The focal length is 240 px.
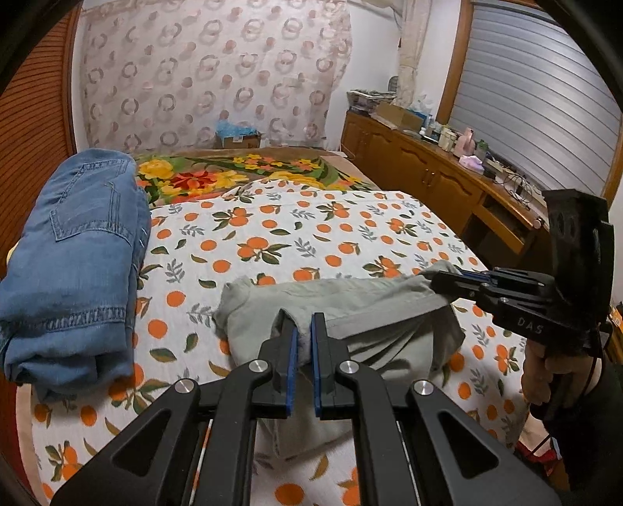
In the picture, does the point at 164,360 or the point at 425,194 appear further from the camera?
the point at 425,194

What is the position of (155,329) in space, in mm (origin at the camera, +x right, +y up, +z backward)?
(-138, -62, -185)

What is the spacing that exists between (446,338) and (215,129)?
78.72 inches

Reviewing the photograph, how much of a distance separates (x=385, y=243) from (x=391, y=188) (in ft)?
5.02

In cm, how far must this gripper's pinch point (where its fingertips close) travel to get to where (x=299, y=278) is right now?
13.5

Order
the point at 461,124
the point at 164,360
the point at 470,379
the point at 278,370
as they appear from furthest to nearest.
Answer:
the point at 461,124 > the point at 470,379 > the point at 164,360 > the point at 278,370

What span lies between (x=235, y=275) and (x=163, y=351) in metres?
0.11

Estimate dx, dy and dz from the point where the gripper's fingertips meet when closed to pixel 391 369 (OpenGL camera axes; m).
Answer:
(0.058, -0.037, -0.013)

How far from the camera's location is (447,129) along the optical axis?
4.545 ft

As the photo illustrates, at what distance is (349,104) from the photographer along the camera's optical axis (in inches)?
73.75

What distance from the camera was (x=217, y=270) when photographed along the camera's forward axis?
0.25 meters

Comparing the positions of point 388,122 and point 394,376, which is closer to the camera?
point 394,376

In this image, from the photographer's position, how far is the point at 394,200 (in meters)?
0.45

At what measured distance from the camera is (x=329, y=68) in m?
1.54

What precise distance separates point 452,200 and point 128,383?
1567 millimetres

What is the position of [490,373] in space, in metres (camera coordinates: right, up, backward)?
(0.218, -0.131, -0.198)

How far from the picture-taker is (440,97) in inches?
54.59

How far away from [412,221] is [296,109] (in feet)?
5.99

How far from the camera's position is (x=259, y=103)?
1603mm

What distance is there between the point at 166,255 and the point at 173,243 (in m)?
0.02

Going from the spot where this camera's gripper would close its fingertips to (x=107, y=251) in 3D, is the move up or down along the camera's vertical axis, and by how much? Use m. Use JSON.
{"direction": "up", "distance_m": 0.044}

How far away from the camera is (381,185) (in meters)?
1.76

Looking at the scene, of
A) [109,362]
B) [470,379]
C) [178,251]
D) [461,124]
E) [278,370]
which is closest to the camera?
[278,370]

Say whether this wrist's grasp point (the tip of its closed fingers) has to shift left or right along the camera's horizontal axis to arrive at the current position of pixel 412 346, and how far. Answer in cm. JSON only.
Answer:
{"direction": "right", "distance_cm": 7.5}

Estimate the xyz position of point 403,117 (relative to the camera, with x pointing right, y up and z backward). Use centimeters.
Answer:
(74.6, 109.9, -147.0)

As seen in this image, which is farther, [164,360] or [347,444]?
[164,360]

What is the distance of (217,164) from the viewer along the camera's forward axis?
108.1 centimetres
